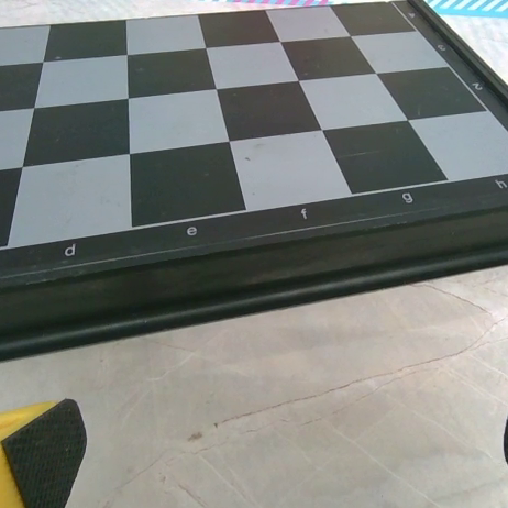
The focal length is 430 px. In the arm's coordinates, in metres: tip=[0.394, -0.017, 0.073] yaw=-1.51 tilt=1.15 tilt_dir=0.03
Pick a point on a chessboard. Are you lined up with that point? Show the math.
Chessboard: at (254, 142)
Where the gripper would land if lowered vertically: (284, 488)
Error right in the picture: about -0.015 m
Error up in the picture: about 0.120 m
Picture right, in the arm's axes = (cos(yaw), sin(yaw)) = (cos(-1.51), sin(-1.51)) = (0.061, -0.998)
Picture up, in the arm's axes = (-sin(yaw), cos(yaw)) = (0.998, 0.061)
Move = error right * picture right + error up * picture up = -0.015 * (0.061, -0.998) + 0.120 * (0.998, 0.061) = (0.119, 0.022) m
New position = tip + move = (0.394, -0.017) + (0.119, 0.022) = (0.513, 0.005) m
Length of the move = sqrt(0.119^2 + 0.022^2) = 0.121 m
Lined up (within 0.02 m)? 0.121 >= 0.02, so no
